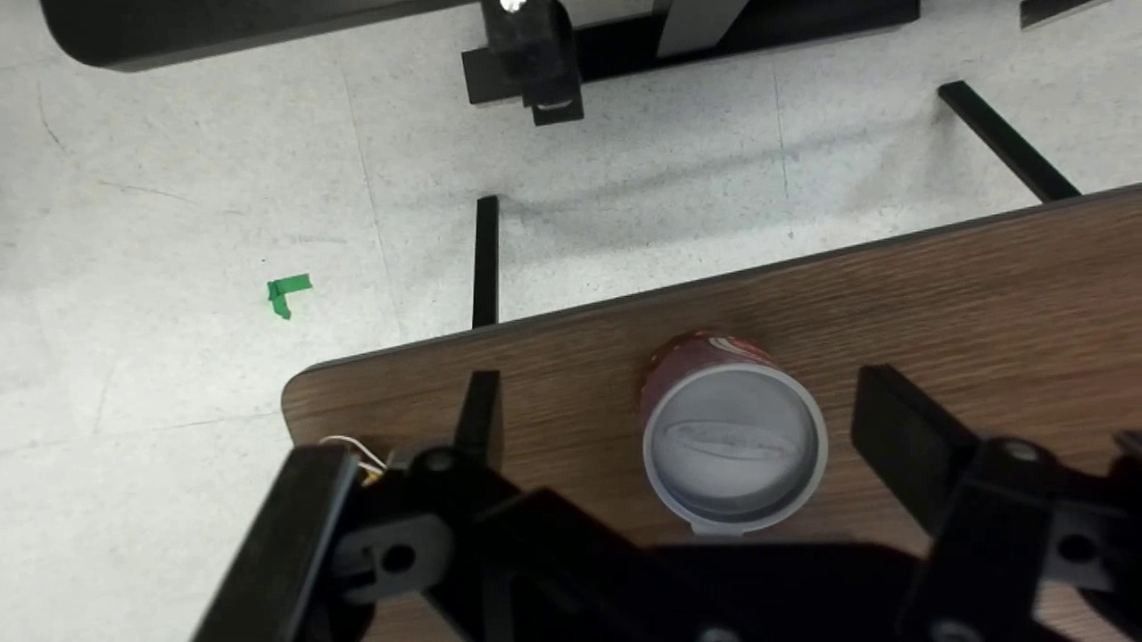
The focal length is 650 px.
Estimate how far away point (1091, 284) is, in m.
0.276
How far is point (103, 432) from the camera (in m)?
1.207
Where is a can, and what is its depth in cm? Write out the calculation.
Pixel: (734, 446)
Opposite edges: (665, 504), (783, 372)
Size in the image = sqrt((783 - 665)^2 + (504 - 372)^2) = 177 px
Real size ≈ 6.5 cm
Depth = focal length * real size / size in the image = 650 * 6.5 / 177 = 23.9 cm
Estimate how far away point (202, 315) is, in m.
1.152
